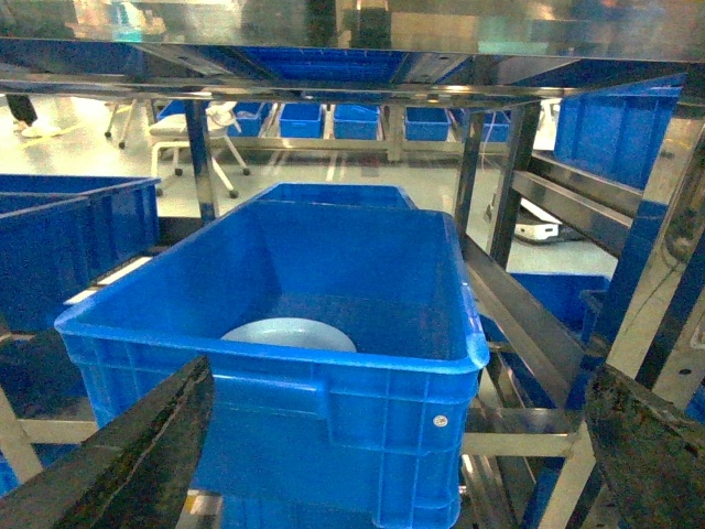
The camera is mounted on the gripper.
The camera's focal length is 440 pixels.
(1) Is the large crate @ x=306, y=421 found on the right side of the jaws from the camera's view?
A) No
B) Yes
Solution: A
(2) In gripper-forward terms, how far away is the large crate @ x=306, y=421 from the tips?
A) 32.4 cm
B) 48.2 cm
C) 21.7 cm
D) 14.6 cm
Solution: D
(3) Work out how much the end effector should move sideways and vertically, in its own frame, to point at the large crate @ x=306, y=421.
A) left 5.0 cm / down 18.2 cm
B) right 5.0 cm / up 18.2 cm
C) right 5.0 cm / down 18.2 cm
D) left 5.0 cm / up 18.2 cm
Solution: A
